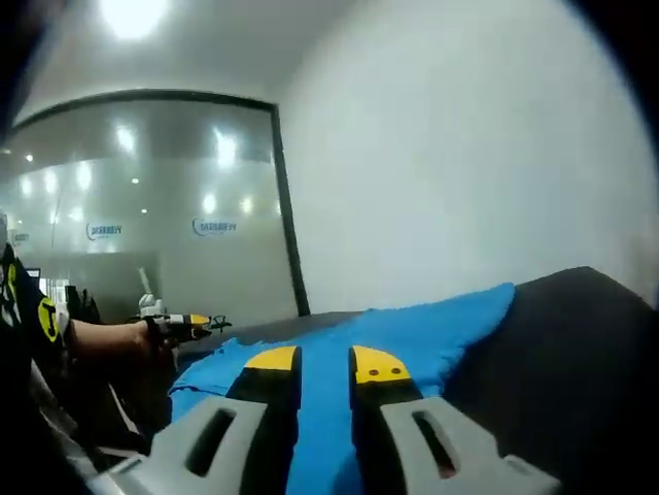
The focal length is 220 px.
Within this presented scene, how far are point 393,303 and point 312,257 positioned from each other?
0.533 m

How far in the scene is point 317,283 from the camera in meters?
1.125

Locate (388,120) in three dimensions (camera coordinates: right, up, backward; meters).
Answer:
(0.232, 0.482, -0.706)

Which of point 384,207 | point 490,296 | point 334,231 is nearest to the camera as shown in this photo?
point 490,296

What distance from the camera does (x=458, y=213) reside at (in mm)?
547

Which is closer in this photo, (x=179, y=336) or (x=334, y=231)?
(x=179, y=336)

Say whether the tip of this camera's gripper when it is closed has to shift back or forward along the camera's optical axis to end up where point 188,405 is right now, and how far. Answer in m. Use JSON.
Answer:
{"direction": "forward", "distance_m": 0.037}

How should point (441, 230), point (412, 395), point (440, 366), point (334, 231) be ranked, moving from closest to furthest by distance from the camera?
point (412, 395), point (440, 366), point (441, 230), point (334, 231)

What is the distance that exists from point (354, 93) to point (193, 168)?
0.961 metres

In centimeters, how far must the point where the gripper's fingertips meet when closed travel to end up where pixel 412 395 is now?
7.0

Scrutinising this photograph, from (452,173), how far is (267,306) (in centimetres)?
105.3

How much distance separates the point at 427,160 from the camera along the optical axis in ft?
1.998

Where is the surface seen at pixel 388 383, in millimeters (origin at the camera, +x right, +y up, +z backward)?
(24, -54, -72)

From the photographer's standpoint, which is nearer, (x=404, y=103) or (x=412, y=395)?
(x=412, y=395)

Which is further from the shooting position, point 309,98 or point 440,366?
point 309,98

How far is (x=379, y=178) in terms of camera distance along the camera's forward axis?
775 millimetres

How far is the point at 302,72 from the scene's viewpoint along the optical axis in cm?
117.1

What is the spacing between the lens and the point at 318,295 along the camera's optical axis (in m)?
1.124

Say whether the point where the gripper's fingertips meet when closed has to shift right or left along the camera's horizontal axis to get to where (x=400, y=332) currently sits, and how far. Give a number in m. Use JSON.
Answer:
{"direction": "right", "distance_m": 0.120}

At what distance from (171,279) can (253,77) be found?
1.521m

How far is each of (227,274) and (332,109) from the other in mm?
1005

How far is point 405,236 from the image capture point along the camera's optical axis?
0.704 m

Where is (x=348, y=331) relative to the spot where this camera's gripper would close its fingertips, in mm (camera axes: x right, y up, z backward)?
(36, -139, -344)

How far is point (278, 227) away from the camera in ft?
4.184

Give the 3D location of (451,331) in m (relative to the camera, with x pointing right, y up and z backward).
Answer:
(0.186, -0.128, -0.272)

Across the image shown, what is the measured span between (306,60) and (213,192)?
1.141 m

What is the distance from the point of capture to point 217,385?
0.762 feet
